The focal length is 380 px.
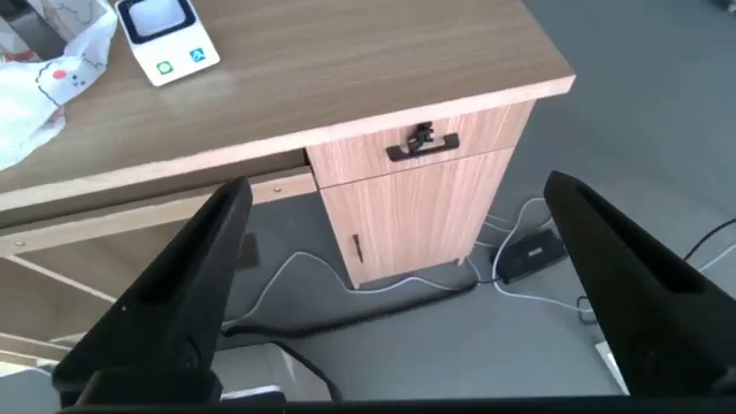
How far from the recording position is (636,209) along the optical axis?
1.238 m

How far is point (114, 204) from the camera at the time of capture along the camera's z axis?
0.456m

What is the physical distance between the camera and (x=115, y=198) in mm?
455

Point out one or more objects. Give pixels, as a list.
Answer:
- scanner [166, 33]
